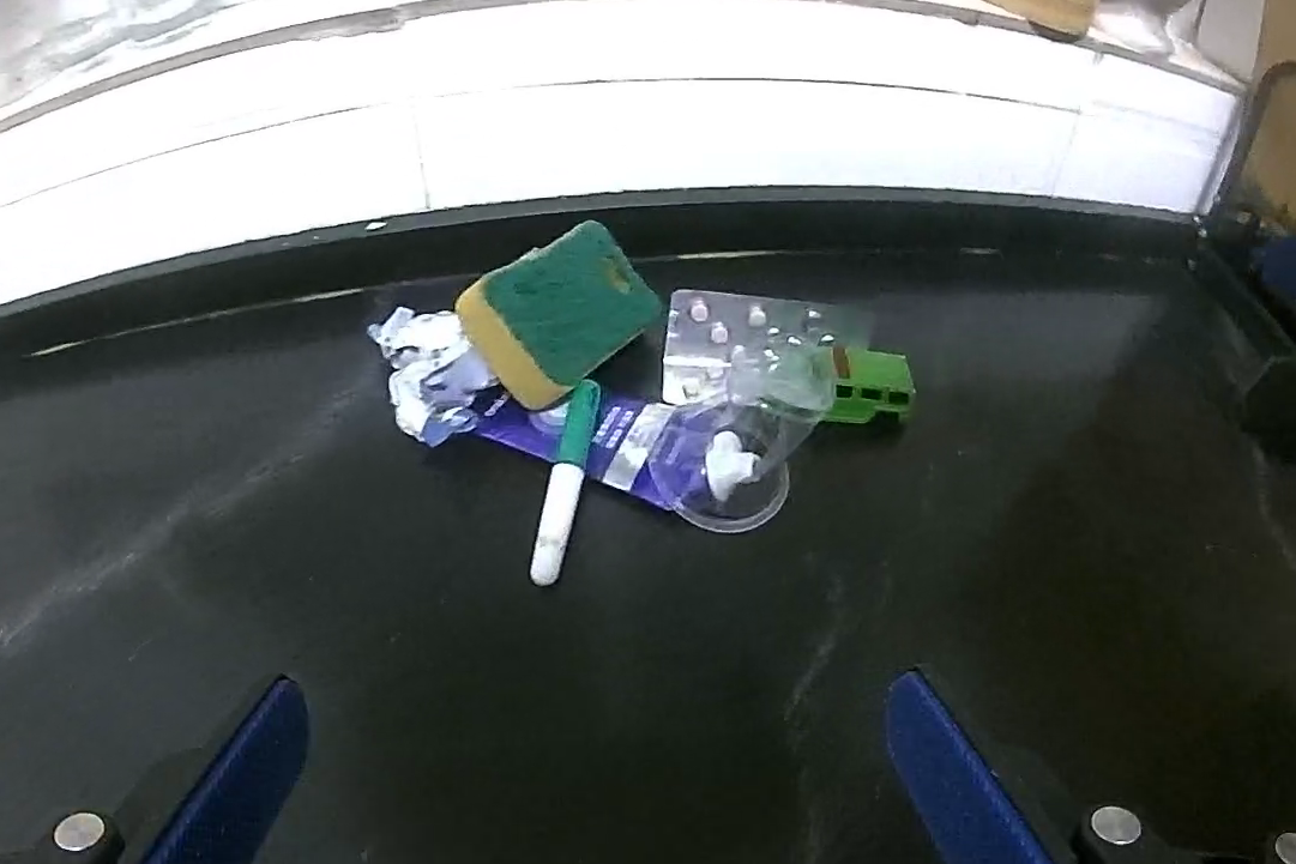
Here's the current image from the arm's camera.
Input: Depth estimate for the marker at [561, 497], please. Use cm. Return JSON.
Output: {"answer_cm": 31.3}
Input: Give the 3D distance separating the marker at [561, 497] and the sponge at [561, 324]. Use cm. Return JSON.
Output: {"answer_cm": 8.1}
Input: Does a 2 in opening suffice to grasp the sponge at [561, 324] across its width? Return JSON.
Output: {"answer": false}
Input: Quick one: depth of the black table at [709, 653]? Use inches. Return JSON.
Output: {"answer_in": 11.1}
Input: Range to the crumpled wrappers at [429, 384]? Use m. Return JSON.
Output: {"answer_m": 0.315}
